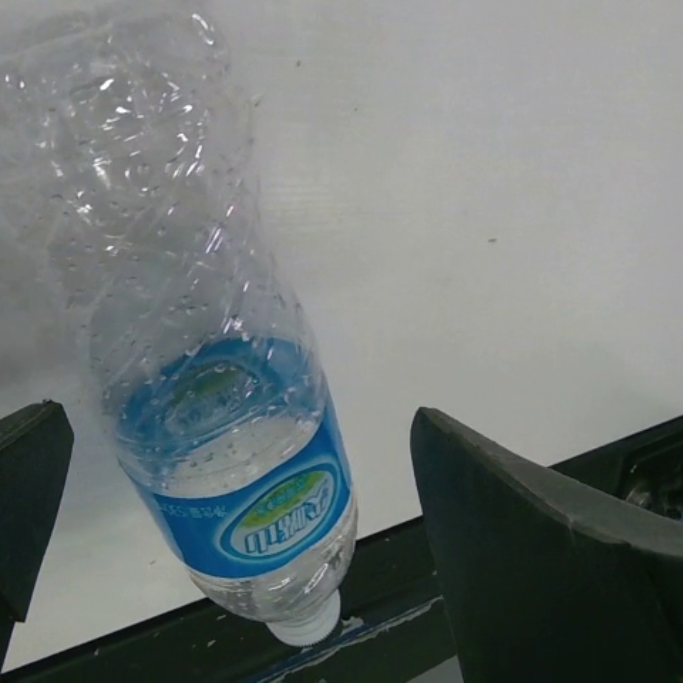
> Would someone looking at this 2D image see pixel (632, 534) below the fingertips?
Yes.
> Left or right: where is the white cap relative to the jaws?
Right.
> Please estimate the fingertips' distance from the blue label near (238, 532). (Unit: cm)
3.5 cm.
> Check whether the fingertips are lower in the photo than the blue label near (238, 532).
No.
